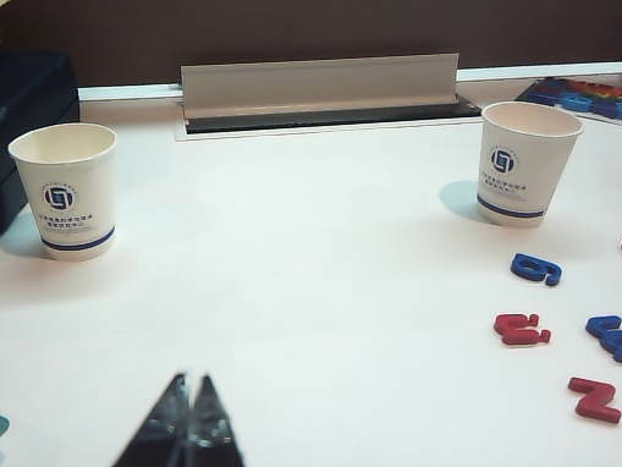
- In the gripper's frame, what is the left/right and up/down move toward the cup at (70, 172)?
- left by 11.1cm, then down by 10.1cm
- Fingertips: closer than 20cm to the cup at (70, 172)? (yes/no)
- no
